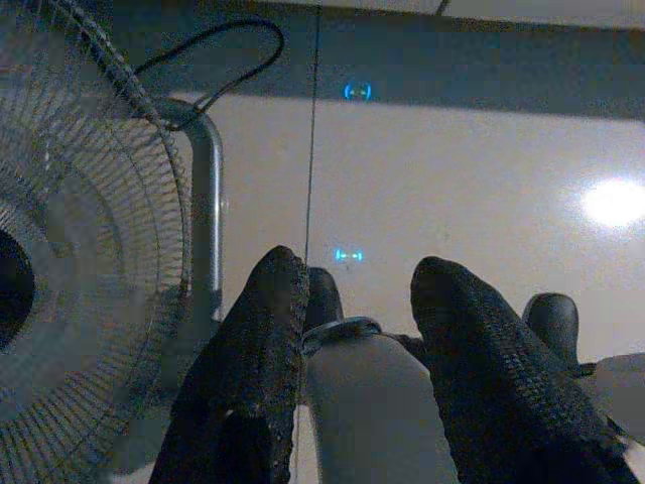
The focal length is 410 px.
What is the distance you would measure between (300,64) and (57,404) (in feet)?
1.655

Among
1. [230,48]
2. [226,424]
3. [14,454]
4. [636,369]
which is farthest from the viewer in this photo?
[230,48]

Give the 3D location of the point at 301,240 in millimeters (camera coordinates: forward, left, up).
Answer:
(598, 33, 3)

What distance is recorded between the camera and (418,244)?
2.006ft

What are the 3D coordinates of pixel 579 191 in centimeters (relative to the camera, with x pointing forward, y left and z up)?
(62.2, -39.8, 8.0)

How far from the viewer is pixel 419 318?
3.92 inches

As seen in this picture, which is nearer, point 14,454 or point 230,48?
point 14,454

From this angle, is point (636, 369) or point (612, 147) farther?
point (612, 147)

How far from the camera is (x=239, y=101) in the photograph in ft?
1.891

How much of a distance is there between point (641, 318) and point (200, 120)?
0.737m

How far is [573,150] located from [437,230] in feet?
0.813

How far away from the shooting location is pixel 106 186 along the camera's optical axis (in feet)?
1.033

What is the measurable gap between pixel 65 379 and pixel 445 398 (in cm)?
30.7

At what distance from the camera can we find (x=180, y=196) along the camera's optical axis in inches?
13.28

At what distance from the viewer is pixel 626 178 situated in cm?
62.5

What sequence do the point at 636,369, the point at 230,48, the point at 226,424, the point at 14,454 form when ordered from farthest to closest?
the point at 230,48
the point at 636,369
the point at 14,454
the point at 226,424

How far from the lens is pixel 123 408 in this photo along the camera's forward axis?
0.297 metres

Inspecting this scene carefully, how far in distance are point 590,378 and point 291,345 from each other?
20.66 inches

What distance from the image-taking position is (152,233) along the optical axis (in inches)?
13.22

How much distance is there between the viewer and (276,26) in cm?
57.3

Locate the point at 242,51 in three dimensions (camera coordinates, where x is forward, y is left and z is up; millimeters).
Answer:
(570, 117, 271)

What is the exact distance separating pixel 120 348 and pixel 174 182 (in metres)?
0.140
